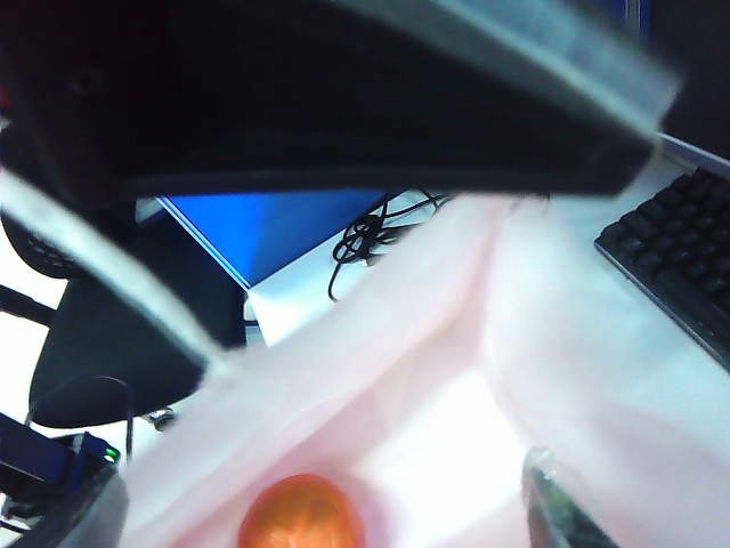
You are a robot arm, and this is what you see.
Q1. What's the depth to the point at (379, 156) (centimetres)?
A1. 8 centimetres.

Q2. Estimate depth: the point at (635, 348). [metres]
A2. 0.46 metres.

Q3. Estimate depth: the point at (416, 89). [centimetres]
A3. 7 centimetres.

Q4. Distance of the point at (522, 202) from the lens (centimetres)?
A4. 60 centimetres.

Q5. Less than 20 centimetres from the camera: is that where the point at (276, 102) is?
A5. Yep.

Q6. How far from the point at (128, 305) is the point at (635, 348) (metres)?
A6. 1.07 metres.

